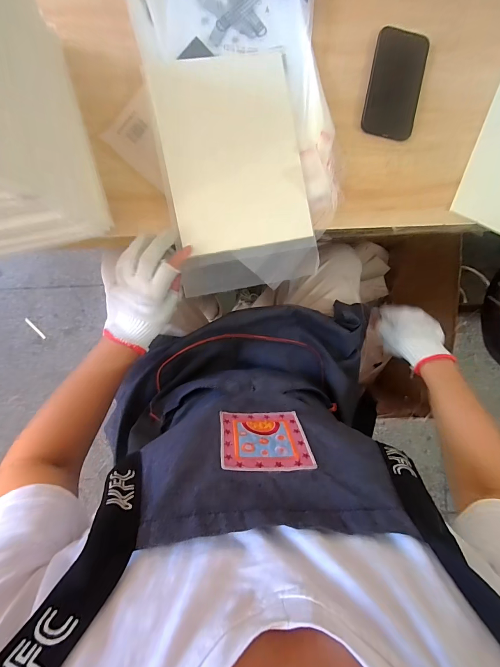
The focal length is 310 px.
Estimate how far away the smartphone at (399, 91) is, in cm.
44.7
